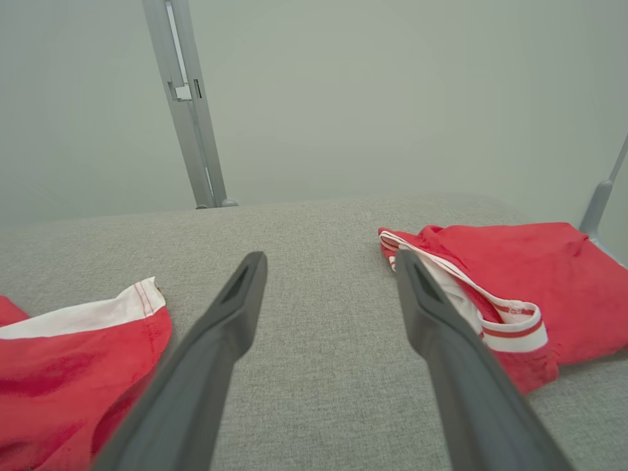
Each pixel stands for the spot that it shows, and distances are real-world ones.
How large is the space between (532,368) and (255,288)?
171mm

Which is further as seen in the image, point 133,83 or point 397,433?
point 133,83

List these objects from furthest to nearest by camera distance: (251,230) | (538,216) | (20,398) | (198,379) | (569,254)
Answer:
1. (538,216)
2. (251,230)
3. (569,254)
4. (20,398)
5. (198,379)

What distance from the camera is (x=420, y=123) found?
687 mm

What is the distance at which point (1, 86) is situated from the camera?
1.987 ft

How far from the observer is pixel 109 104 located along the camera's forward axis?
2.087 feet

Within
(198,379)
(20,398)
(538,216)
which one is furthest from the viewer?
(538,216)

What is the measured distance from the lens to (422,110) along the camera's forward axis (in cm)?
67.2

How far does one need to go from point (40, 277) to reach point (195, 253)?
14.9cm

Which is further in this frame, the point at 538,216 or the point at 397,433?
the point at 538,216

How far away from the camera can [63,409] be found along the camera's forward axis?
17.4 cm

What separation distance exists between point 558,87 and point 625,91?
6.36 inches

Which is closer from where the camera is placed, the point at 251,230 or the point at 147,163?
the point at 251,230

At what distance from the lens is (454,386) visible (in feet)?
0.21

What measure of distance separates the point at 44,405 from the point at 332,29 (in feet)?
2.17

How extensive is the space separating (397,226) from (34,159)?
2.564 ft

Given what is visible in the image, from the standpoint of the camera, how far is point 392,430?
0.18 meters

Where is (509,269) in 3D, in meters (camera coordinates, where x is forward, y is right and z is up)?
(0.254, 0.157, -0.027)

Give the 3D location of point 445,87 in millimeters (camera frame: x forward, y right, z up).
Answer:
(649, 270, 303)

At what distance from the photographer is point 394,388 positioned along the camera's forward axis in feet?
0.66

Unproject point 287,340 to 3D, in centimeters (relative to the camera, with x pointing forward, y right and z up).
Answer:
(23.5, -1.9, -7.6)

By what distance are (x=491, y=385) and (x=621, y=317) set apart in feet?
0.79

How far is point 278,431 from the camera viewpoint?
0.599 ft
